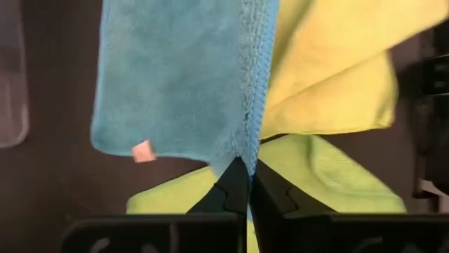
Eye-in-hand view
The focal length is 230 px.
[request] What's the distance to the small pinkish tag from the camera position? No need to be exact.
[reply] 10 inches.
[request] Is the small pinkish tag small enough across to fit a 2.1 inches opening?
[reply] Yes.
